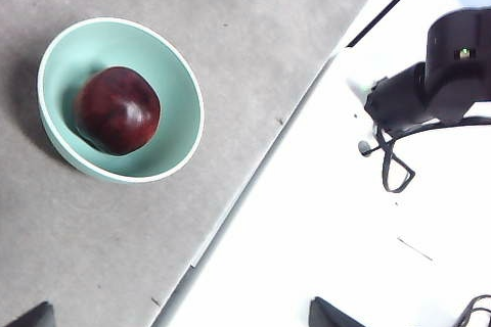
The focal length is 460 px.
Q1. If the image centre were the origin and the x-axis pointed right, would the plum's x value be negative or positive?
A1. negative

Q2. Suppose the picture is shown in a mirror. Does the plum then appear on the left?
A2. no

